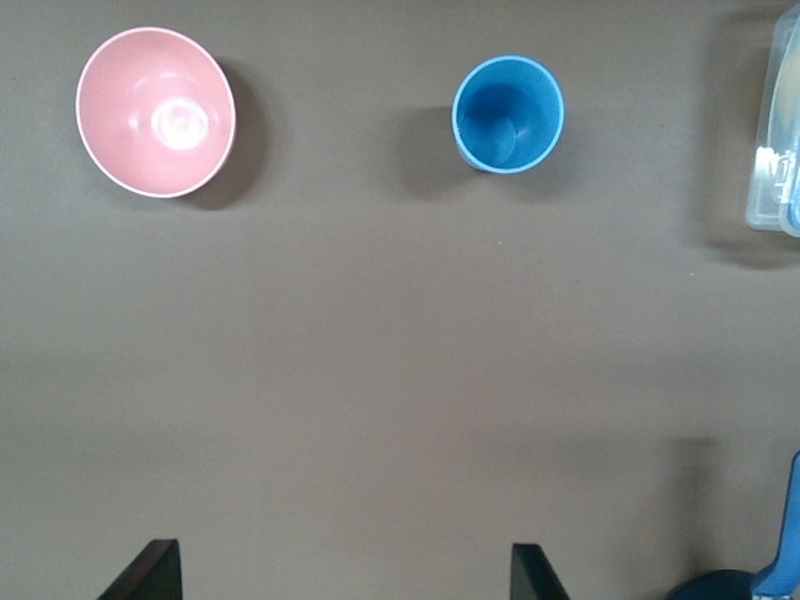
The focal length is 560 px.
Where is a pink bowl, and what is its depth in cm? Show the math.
Pixel: (154, 100)
Edges: (76, 112), (234, 112)
Apparent size = 234 - 76 = 158 px
Physical size ≈ 13.3 cm
Depth = focal length × physical size / apparent size = 560 × 13.3 / 158 = 47.1 cm
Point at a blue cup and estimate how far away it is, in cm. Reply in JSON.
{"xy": [508, 108], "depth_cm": 49.4}
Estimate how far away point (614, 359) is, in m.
0.559
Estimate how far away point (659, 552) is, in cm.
60.0
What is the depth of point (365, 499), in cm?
59.4
